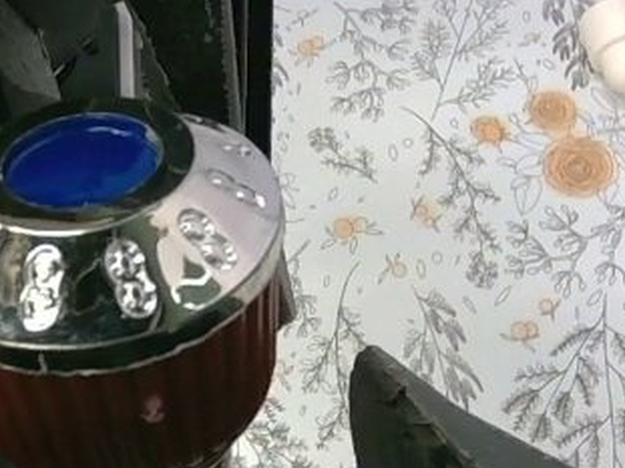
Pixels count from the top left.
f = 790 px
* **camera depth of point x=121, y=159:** 9.0 centimetres
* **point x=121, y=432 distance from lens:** 8.2 centimetres
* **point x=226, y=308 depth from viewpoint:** 8.1 centimetres
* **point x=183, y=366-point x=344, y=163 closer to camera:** point x=183, y=366
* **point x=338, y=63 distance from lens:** 52.9 centimetres
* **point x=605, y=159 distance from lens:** 47.7 centimetres
